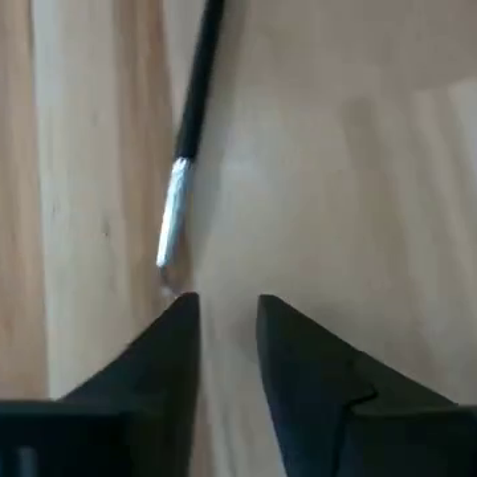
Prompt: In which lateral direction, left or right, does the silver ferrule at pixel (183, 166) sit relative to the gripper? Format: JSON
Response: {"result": "left"}

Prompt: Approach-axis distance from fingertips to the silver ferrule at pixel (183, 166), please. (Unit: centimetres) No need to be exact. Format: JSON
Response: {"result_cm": 3}

